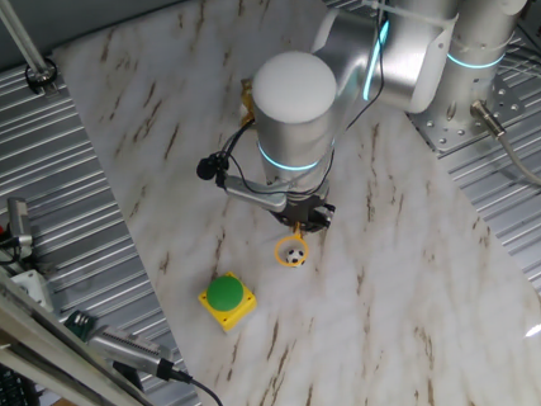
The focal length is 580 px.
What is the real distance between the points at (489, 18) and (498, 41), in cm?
6.7
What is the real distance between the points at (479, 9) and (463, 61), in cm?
12.3
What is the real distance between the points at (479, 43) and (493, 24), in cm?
4.8
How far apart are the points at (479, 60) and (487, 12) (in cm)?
11.5
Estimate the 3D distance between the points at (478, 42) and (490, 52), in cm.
4.1
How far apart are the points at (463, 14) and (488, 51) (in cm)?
8.9
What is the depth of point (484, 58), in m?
1.071
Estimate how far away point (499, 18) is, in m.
0.983
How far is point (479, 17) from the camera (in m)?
0.988
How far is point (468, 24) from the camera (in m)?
1.012
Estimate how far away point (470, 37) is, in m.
1.029
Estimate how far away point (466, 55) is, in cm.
106.7
